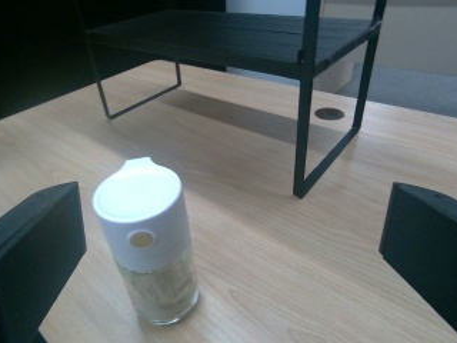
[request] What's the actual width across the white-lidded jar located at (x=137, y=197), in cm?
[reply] approx. 6.0 centimetres
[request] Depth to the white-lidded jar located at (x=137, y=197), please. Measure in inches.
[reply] approx. 9.1 inches
